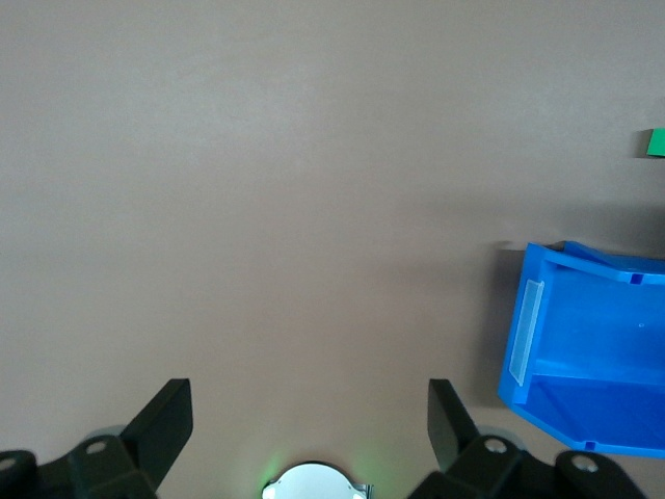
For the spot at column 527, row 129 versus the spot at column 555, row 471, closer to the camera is the spot at column 555, row 471.
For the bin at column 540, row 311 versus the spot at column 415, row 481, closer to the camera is the bin at column 540, row 311.
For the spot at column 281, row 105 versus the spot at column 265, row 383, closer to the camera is the spot at column 281, row 105.
